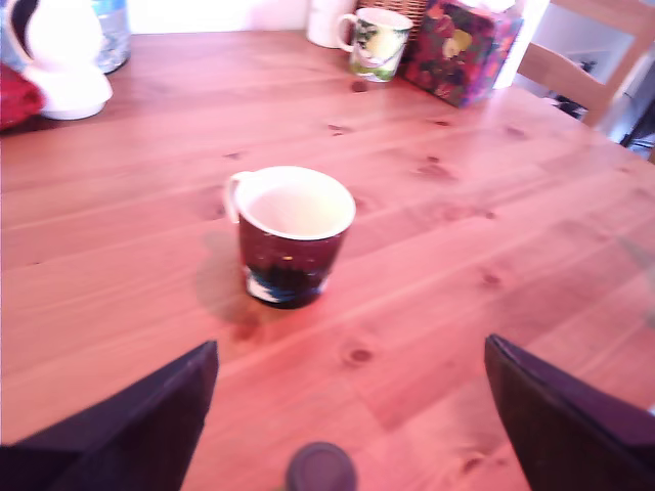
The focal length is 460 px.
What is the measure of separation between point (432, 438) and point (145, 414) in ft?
0.804

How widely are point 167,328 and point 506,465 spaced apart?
0.239 metres

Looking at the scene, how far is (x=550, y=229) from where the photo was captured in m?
0.497

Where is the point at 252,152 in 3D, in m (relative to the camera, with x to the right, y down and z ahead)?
(-0.085, -0.106, 0.504)

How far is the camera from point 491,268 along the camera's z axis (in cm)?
43.1

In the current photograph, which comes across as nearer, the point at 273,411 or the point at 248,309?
the point at 273,411

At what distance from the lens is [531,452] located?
0.333 ft

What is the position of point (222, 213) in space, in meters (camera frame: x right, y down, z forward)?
(-0.098, -0.033, 0.421)

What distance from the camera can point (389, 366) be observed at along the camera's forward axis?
0.330m

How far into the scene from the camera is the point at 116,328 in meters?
0.313

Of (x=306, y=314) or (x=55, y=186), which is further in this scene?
(x=55, y=186)

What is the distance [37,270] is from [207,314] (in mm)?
127

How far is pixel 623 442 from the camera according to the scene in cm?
7.4

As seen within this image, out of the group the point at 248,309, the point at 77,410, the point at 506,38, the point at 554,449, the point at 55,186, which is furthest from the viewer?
the point at 506,38

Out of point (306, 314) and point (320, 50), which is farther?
point (320, 50)

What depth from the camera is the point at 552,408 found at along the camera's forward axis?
0.092 m

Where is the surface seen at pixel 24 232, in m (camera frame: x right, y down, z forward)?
(-0.238, -0.013, 0.361)

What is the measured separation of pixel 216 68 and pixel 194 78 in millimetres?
49

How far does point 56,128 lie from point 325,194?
1.020 feet

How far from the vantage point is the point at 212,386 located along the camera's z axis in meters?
0.125

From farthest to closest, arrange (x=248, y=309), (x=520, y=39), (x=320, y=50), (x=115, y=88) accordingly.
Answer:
(x=320, y=50) > (x=520, y=39) > (x=115, y=88) > (x=248, y=309)

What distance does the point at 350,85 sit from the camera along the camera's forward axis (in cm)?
68.6

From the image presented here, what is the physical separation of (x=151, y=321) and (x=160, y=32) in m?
0.549
